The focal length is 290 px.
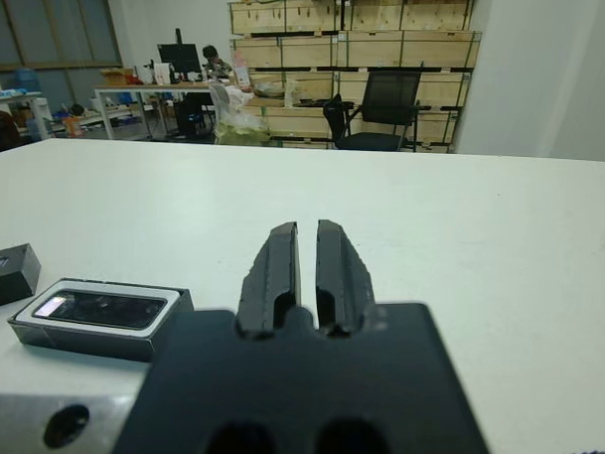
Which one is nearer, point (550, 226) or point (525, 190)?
point (550, 226)

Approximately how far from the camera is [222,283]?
10.08 inches

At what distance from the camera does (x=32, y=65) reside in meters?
3.689

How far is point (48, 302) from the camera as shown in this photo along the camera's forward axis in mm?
204

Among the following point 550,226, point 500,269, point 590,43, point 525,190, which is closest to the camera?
point 500,269

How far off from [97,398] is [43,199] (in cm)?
40.1

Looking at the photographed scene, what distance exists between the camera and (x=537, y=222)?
342 millimetres

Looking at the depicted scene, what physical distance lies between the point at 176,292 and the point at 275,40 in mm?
3187

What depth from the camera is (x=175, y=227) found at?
0.349m

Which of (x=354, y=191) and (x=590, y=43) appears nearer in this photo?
(x=354, y=191)

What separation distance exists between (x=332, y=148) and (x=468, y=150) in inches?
43.28

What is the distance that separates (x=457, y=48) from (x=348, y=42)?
847 mm

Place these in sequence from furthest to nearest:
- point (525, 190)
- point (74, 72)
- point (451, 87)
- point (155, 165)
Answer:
point (74, 72) → point (451, 87) → point (155, 165) → point (525, 190)

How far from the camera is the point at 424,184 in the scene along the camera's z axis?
46.3 centimetres

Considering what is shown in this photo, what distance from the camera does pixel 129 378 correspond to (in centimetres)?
17.4

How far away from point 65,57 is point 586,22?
218.86 inches

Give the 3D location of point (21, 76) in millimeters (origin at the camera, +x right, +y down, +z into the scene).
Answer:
(-3277, -1751, 3443)

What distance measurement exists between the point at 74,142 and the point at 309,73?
98.77 inches

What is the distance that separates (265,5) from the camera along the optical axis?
2.762 meters

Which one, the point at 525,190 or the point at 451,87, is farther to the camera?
the point at 451,87

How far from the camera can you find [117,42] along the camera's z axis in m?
4.641

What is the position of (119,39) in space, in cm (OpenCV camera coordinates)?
(-273.1, -280.4, 452.5)

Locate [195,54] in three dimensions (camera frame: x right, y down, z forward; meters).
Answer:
(-1.276, -2.055, 3.621)
